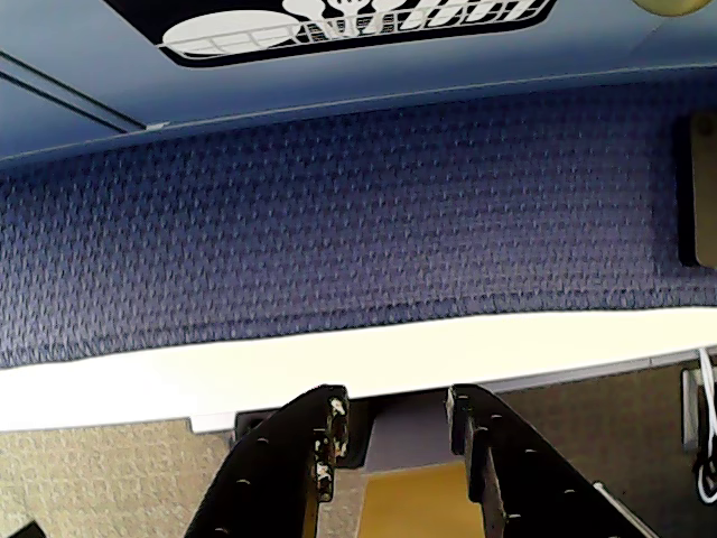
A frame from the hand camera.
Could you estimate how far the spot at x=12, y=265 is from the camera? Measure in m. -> 0.387 meters
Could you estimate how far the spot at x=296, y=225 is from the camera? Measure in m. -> 0.383 meters
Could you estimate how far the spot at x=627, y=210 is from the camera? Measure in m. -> 0.384 meters
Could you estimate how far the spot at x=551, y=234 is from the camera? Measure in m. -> 0.385 meters
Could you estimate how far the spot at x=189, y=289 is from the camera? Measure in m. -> 0.386 meters
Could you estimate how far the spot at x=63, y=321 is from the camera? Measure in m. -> 0.390 meters
